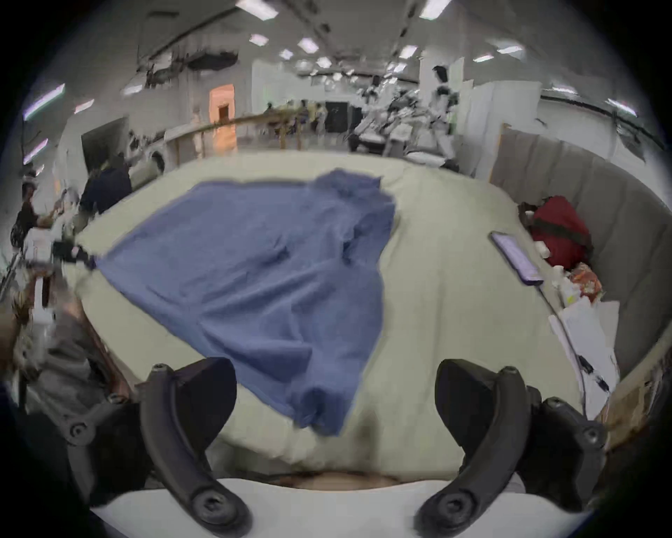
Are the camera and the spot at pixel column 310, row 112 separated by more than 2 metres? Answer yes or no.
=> Yes
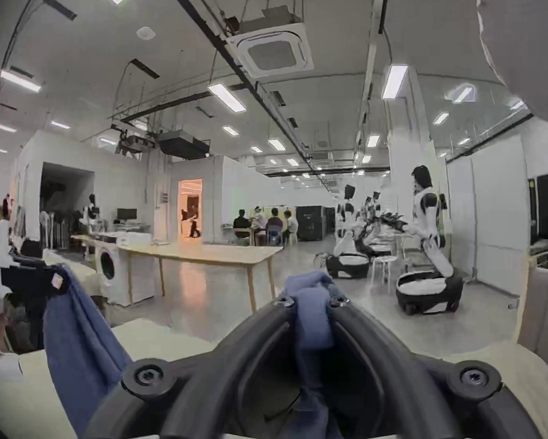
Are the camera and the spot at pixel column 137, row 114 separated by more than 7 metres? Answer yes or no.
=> No
